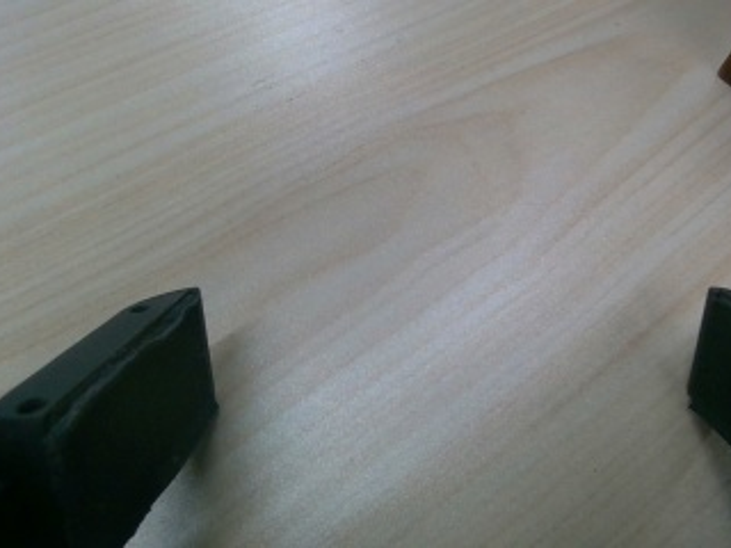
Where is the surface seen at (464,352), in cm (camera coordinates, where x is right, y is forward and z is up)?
(2.1, 10.5, -1.7)

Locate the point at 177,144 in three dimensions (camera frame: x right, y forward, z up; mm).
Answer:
(-49, 134, 34)

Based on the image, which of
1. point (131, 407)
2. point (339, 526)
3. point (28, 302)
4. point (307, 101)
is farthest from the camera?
point (307, 101)

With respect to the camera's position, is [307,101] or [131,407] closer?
[131,407]

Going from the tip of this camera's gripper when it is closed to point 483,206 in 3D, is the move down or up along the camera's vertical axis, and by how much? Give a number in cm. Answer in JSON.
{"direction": "up", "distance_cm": 2.4}

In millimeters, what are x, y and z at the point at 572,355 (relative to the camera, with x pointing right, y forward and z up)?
(44, 103, -17)

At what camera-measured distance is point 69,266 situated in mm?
120

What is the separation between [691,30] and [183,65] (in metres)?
0.151

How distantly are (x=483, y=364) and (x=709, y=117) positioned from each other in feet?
0.313

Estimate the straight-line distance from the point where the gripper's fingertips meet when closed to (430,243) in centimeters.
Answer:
1.6

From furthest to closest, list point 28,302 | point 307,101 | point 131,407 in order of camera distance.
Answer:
point 307,101, point 28,302, point 131,407

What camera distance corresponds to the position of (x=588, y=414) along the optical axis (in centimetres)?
9.7

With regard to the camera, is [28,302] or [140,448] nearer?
[140,448]

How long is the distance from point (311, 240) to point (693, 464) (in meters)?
0.093

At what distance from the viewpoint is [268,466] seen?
96 mm

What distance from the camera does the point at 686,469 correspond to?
0.091 meters

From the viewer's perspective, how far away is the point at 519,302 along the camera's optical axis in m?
0.109

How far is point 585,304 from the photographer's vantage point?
0.352ft

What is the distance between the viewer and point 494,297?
0.110 meters

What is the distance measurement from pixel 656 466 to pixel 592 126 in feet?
0.281

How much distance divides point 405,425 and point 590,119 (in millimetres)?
95

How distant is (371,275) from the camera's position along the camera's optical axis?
0.375 feet

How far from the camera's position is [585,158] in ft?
0.408

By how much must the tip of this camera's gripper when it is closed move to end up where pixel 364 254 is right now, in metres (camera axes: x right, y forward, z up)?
(-0.018, 0.004, 0.012)

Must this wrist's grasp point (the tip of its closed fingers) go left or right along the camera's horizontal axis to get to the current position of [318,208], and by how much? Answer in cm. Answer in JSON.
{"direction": "left", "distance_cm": 2.9}

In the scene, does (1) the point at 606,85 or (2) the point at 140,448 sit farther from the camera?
(1) the point at 606,85

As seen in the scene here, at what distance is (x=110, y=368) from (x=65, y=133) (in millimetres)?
101
